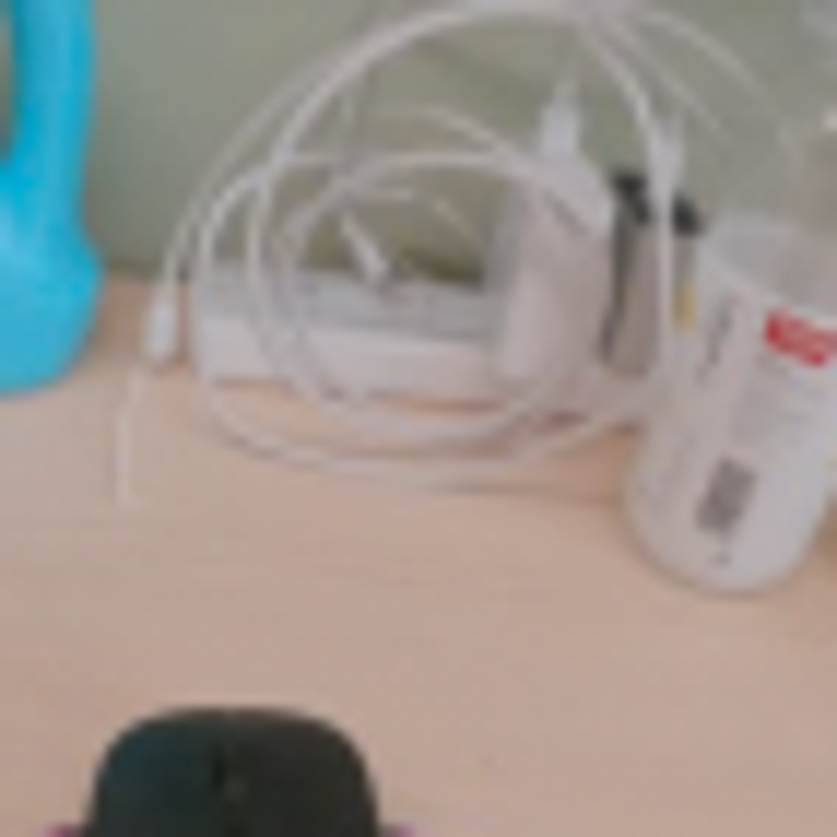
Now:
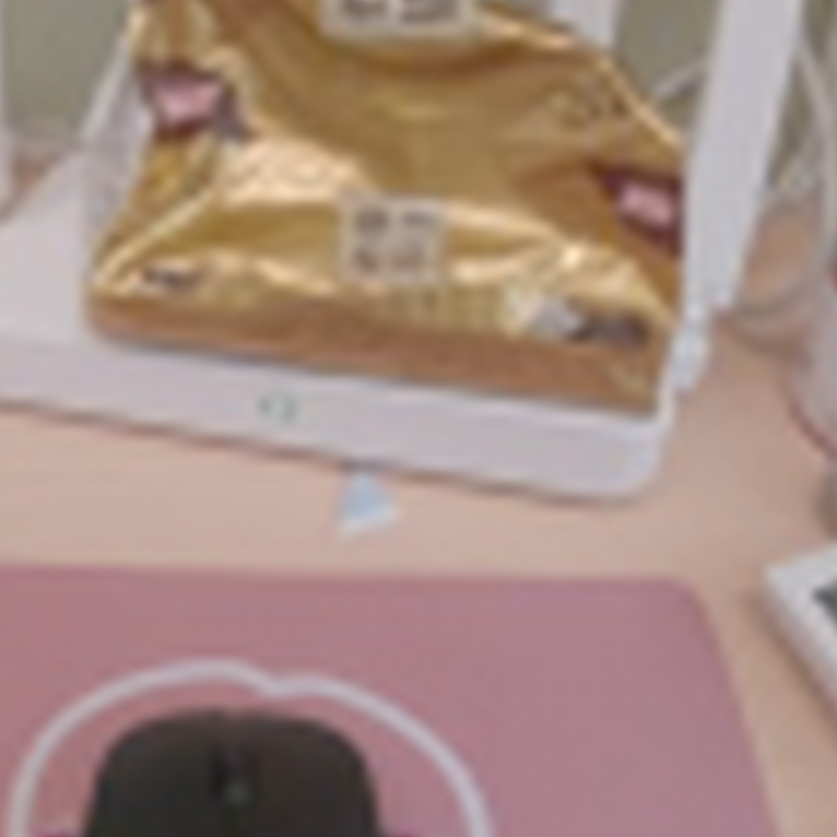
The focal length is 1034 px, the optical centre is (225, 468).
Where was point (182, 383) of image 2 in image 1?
out of view
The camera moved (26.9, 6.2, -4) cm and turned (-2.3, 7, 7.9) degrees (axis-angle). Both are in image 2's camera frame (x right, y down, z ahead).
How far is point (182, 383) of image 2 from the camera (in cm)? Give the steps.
In image 1: out of view, so can't triangulate
Depth: about 29.0 cm
